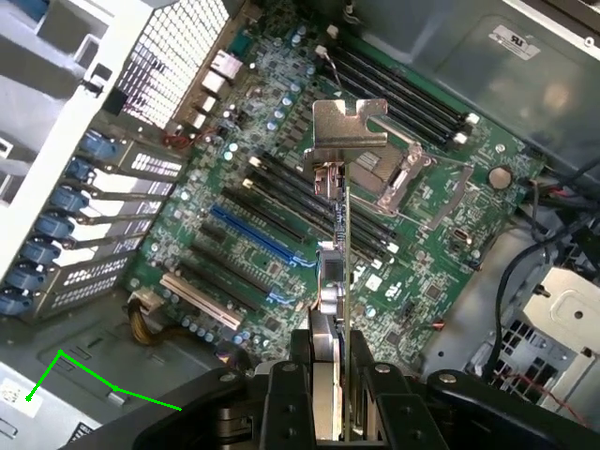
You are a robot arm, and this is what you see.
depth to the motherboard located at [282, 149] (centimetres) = 34.9
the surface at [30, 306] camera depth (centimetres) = 25.5
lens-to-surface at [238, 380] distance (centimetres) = 10.0
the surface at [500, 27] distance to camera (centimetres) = 22.6
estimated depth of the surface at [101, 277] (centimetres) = 32.1
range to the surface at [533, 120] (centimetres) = 29.7
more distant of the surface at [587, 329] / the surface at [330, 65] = surface at [330, 65]
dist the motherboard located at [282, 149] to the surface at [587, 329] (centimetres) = 28.0
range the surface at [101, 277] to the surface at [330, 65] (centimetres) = 28.1
